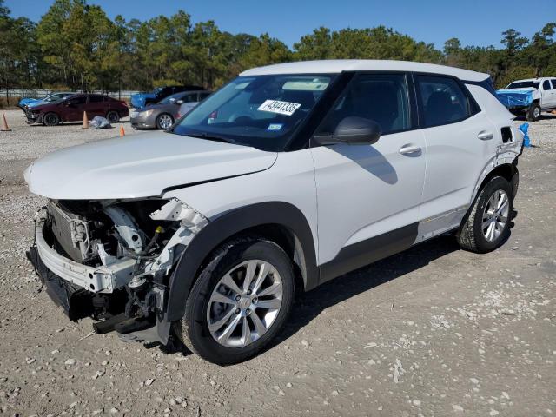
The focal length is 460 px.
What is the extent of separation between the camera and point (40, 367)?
115 inches

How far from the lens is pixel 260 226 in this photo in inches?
113

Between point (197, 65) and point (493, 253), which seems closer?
point (493, 253)

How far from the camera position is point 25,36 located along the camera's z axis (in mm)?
48875

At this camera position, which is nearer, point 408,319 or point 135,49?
point 408,319

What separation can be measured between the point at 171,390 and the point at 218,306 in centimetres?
55

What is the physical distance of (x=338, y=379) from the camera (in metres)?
2.83

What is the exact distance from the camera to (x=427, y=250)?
4.93m

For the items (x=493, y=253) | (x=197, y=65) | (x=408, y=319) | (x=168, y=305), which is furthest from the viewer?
(x=197, y=65)

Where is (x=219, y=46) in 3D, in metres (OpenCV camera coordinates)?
(-6.92, -19.13, 54.69)

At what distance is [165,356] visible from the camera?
3.04m

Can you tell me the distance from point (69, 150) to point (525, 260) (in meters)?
4.30

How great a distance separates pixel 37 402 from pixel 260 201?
169 cm

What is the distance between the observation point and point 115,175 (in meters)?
2.50

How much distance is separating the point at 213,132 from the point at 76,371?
1839 millimetres

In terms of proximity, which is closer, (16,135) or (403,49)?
(16,135)

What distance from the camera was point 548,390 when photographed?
107 inches

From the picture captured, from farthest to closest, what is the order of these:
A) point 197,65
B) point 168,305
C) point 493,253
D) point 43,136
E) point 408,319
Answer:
1. point 197,65
2. point 43,136
3. point 493,253
4. point 408,319
5. point 168,305

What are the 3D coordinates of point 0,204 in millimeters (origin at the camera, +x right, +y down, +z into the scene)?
(-3841, -54, 6410)

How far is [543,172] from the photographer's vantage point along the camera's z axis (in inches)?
358

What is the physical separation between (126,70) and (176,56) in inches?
219

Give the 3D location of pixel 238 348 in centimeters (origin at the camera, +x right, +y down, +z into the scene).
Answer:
(-25, 88, 290)

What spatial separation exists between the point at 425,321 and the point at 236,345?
1482 mm
